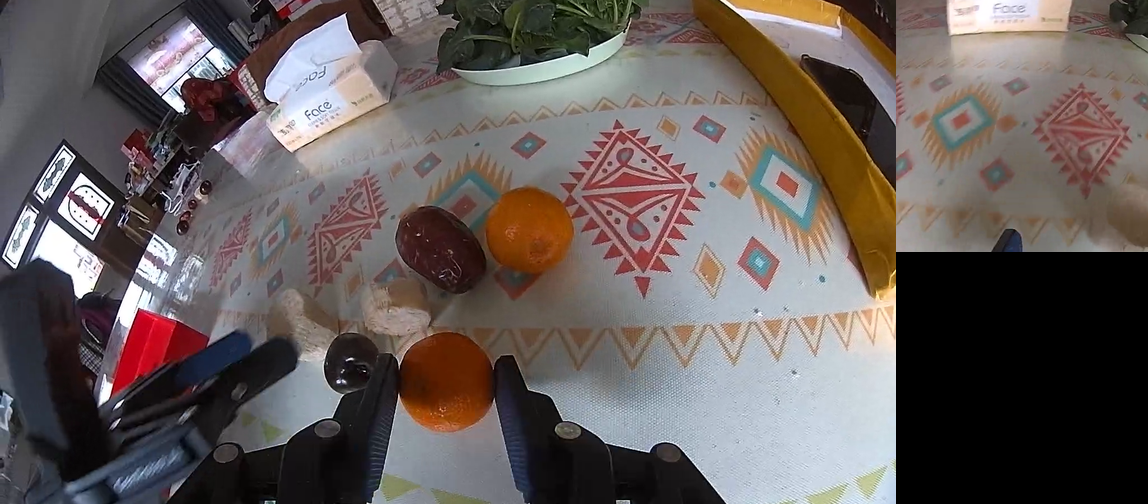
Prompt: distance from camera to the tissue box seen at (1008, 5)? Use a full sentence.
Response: In this image, the depth of the tissue box seen at (1008, 5) is roughly 0.261m.

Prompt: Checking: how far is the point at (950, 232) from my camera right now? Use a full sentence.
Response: From the lens, the point at (950, 232) is about 0.133m away.

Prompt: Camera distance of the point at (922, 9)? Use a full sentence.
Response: By my estimate, the point at (922, 9) is 0.372m from the camera.

